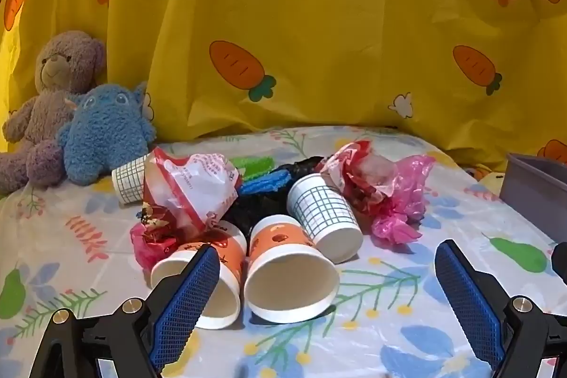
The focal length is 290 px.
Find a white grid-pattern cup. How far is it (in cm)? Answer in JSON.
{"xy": [327, 216], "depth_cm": 26.4}
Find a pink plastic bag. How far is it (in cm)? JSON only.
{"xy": [400, 200], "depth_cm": 31.4}
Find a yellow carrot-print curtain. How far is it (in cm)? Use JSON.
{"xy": [331, 11], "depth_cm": 47.1}
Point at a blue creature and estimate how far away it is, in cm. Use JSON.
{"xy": [104, 134], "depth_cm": 37.4}
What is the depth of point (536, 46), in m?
0.554
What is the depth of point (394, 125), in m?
0.610
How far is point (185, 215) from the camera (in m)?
0.188
